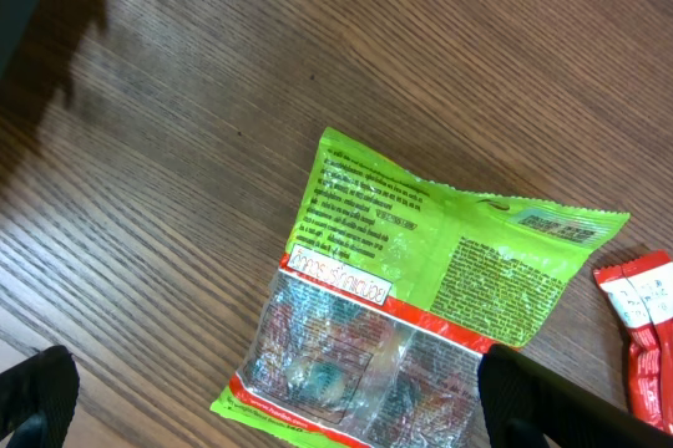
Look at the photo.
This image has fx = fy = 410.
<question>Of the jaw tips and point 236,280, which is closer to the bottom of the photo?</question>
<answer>the jaw tips</answer>
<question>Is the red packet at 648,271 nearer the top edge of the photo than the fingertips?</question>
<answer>yes</answer>
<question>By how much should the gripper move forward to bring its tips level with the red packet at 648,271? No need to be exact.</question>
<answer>10 centimeters</answer>
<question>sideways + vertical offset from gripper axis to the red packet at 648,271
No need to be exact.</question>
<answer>right by 19 centimeters, then down by 4 centimeters</answer>
